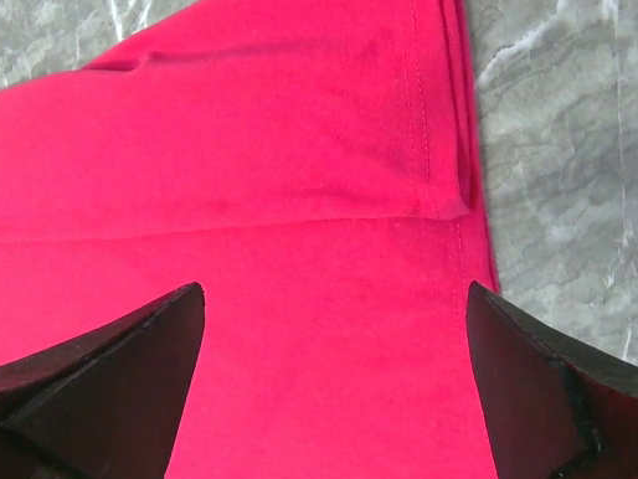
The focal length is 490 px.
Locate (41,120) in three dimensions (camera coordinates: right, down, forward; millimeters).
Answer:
(-171, -73, 309)

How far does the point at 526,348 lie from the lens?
9.4cm

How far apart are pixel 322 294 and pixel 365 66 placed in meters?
0.11

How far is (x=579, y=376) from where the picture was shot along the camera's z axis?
0.08m

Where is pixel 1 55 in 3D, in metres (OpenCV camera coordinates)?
(-0.197, -0.115, 0.313)

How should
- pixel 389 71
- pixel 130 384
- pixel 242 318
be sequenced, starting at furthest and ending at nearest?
pixel 242 318, pixel 389 71, pixel 130 384

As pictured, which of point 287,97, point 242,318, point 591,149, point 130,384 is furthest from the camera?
point 242,318

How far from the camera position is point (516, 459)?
0.328ft

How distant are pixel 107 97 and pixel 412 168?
181mm

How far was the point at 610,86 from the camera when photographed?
176 mm

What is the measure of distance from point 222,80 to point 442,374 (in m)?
0.18

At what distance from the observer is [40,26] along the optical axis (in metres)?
0.29

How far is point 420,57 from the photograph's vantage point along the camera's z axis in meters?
0.20

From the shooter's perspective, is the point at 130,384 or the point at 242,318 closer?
the point at 130,384

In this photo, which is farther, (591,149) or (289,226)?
(289,226)

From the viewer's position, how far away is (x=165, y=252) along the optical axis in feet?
0.96

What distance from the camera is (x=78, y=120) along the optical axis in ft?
0.96

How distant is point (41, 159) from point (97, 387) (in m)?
0.28

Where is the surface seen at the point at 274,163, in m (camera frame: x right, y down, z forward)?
(-0.022, -0.038, 0.244)

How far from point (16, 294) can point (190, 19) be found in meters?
0.25

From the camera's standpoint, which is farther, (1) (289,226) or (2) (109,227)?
(2) (109,227)

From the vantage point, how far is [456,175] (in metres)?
0.20

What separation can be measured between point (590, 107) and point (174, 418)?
0.591 ft
